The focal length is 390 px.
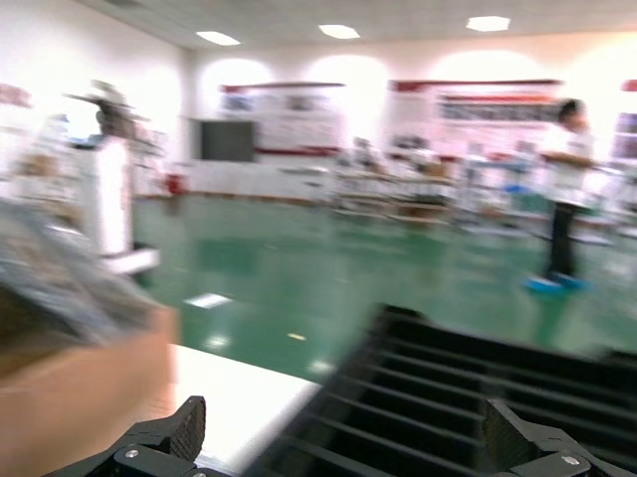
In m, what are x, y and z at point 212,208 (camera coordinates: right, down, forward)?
(-2.152, -0.657, 7.769)

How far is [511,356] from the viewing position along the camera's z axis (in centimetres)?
48.6

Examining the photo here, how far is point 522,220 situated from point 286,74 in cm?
501.3

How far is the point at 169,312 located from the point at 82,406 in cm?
14.5

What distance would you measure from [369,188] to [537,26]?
3595mm

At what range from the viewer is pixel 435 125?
669.1 centimetres

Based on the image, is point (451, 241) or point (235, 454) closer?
point (235, 454)

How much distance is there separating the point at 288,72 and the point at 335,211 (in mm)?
2838

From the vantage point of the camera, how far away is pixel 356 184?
715.1 centimetres

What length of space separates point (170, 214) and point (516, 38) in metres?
6.45

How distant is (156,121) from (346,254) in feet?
16.63

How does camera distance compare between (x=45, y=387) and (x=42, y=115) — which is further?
(x=42, y=115)

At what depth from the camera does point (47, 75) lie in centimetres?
560.0

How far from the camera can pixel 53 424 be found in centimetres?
38.3

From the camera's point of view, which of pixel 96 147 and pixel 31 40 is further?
pixel 31 40

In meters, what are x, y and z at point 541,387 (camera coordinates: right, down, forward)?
(0.257, 0.170, 0.449)

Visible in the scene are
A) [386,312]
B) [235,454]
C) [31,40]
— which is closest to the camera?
[235,454]

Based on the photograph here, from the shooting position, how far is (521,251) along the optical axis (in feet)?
17.21

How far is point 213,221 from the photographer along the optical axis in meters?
6.45

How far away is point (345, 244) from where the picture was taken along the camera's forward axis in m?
5.22

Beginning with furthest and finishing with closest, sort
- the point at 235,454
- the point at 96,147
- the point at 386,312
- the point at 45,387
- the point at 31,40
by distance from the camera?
the point at 31,40, the point at 96,147, the point at 386,312, the point at 235,454, the point at 45,387

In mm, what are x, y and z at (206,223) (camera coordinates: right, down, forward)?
(-1820, -288, 6228)

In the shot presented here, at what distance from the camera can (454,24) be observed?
20.008ft
